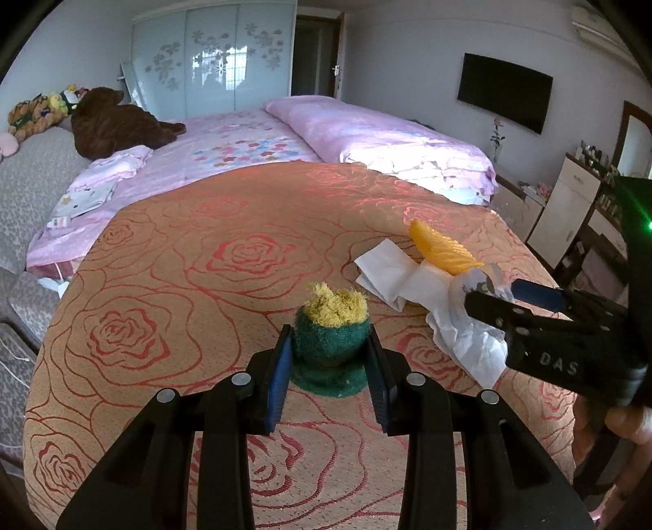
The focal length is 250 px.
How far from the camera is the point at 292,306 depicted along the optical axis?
0.607ft

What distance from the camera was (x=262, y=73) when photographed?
2.556 metres

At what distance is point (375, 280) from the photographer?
0.655ft

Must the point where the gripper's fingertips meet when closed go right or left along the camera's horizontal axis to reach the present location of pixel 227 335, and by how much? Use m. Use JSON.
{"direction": "left", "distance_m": 0.068}

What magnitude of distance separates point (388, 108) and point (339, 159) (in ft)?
9.286

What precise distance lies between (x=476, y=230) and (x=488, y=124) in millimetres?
2146

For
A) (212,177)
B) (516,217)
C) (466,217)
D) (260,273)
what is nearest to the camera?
(260,273)

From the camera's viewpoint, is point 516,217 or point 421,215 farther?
point 516,217

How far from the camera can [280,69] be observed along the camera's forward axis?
2598mm

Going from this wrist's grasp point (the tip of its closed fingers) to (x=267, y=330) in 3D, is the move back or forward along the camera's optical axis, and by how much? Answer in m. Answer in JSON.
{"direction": "forward", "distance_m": 0.037}

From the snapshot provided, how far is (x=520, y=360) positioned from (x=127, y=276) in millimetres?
298

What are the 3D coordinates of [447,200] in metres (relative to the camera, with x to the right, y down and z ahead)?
(0.212, -0.125, 0.393)

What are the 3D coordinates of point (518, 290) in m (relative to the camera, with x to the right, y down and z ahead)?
(0.169, 0.017, 0.174)

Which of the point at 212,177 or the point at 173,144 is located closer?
the point at 212,177

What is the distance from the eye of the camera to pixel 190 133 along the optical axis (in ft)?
3.975

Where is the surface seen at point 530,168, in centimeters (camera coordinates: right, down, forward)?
(160.6, -81.0, 136.2)

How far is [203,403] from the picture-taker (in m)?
0.066

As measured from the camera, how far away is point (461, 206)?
37.0 centimetres

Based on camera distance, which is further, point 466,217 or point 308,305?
point 466,217

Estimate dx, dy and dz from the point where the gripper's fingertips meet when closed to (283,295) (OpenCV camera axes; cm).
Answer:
(-3.2, -1.6, 6.2)

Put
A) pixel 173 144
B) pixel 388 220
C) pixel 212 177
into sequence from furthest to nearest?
pixel 173 144, pixel 212 177, pixel 388 220

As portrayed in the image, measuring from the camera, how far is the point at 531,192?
1177 mm

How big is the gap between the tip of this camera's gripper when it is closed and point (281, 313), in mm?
59

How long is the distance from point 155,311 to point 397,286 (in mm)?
196

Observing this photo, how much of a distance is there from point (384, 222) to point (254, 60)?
3624mm

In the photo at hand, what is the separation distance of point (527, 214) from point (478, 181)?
2.382 ft

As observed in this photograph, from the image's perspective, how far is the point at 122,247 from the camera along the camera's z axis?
0.209 metres
